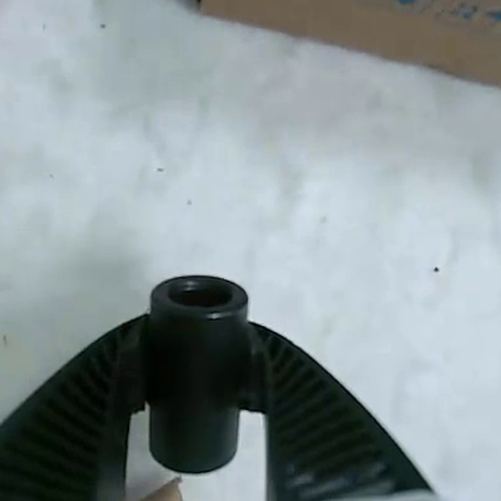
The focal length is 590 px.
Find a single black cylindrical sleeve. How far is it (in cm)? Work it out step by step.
Position in the image: (197, 386)
Edge pixels: (198, 472), (202, 276)
Apparent size = sqrt((202 - 198)**2 + (472 - 276)**2) = 196 px
True size ~ 4.0 cm
Depth = focal length * true size / apparent size = 590 * 4.0 / 196 = 12.0 cm
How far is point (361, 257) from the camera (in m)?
0.15
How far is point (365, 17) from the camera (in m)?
0.14
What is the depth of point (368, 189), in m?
0.15
